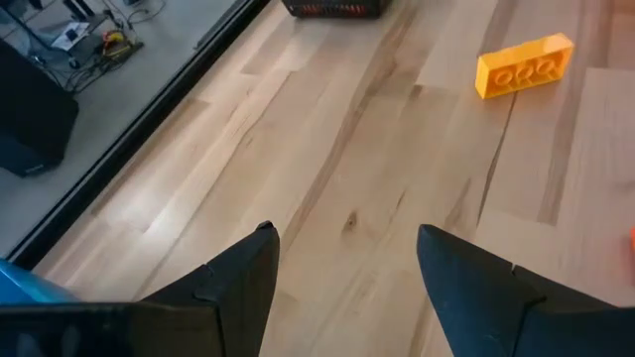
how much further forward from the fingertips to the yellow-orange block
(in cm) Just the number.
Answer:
17
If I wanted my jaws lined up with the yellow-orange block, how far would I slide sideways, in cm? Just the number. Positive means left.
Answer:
-16
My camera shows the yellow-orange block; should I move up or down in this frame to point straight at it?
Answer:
up
